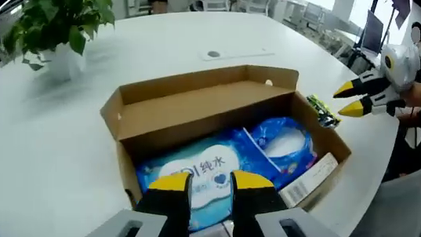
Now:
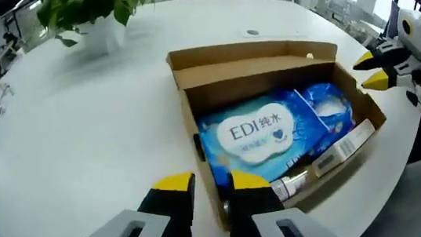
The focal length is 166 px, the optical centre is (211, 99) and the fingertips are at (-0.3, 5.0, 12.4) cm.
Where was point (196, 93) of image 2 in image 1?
[137, 139]
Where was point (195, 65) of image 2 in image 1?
[144, 99]
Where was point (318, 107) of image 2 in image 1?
[270, 145]
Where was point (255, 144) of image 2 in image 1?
[195, 190]
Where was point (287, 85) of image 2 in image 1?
[236, 123]
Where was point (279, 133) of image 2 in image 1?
[221, 178]
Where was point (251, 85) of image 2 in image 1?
[195, 127]
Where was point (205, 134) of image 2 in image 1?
[147, 177]
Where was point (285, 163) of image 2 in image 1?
[227, 208]
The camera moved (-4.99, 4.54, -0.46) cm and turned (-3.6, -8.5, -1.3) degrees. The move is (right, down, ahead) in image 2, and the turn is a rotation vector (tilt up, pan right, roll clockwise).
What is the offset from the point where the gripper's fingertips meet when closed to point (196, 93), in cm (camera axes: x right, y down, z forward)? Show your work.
In image 1: (137, 139)
Lens distortion: too large to triangulate
Depth ≈ 19.8 cm
Right of the camera = (x − centre x) × depth / focal length = (196 − 211) × 19.8 / 166 = -1.8 cm
Down from the camera = (y − centre y) × depth / focal length = (93 − 99) × 19.8 / 166 = -0.7 cm
Offset = (right, down, depth) − fingertips = (-1.8, -0.7, 19.8) − (-0.3, 5.0, 12.4) = (-1.5, -5.7, 7.4) cm
If I closed now, would that point be between the fingertips? no
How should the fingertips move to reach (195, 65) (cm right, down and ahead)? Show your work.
In image 1: (144, 99)
Lens distortion: too large to triangulate
Depth ≈ 33.7 cm
Right of the camera = (x − centre x) × depth / focal length = (195 − 211) × 33.7 / 166 = -3.2 cm
Down from the camera = (y − centre y) × depth / focal length = (65 − 99) × 33.7 / 166 = -6.9 cm
Offset = (right, down, depth) − fingertips = (-3.2, -6.9, 33.7) − (-0.3, 5.0, 12.4) = (-2.9, -11.9, 21.3) cm
If I closed now, would that point be between the fingertips? no
